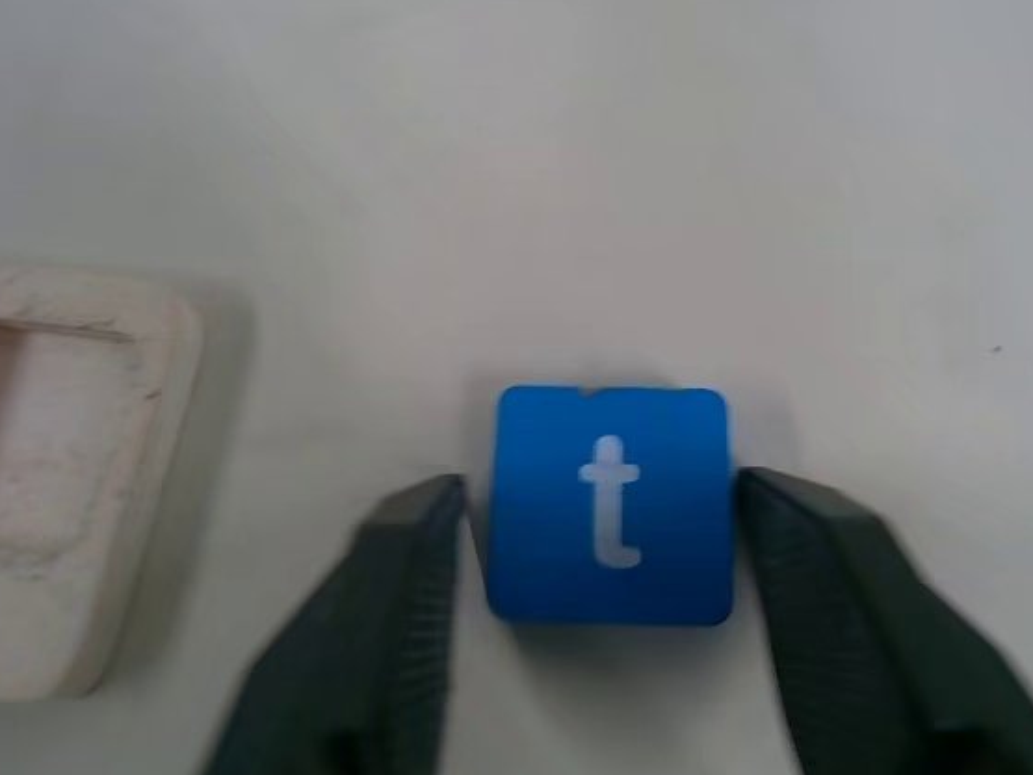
width of the blue block in scene ... 3 centimetres
the blue block z distance from camera ... 10 centimetres
